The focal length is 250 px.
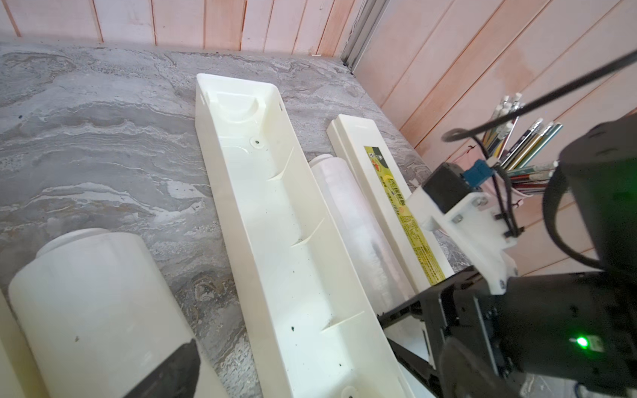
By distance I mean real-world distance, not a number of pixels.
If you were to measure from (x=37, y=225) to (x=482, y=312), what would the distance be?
31.8cm

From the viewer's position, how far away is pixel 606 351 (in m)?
0.123

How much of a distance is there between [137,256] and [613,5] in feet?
1.986

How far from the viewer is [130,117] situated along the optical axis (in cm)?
27.4

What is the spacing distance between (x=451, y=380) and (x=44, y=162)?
0.321m

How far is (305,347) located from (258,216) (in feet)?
0.423

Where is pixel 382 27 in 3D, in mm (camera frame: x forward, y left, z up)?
(554, -137, 344)

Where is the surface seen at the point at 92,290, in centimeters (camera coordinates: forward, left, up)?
(13.3, 12.0, -4.6)

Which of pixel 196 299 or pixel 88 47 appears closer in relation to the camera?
pixel 196 299

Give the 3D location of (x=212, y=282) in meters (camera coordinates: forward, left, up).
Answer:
(0.220, 0.093, -0.069)

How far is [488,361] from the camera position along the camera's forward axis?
0.468 feet

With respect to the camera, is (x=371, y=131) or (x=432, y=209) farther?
(x=371, y=131)

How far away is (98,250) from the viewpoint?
144mm

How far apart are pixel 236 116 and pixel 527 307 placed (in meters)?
0.307

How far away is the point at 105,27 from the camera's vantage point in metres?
0.332

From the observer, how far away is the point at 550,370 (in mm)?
139

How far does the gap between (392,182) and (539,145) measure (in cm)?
20.0

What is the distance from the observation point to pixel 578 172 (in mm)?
116

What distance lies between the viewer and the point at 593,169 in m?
0.109

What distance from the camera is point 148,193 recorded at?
239 mm

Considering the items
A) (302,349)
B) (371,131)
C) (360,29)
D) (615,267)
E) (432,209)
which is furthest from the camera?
(360,29)

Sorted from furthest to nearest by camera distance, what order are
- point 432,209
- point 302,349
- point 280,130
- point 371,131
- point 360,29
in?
point 360,29, point 371,131, point 280,130, point 302,349, point 432,209

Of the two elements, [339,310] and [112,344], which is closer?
[112,344]
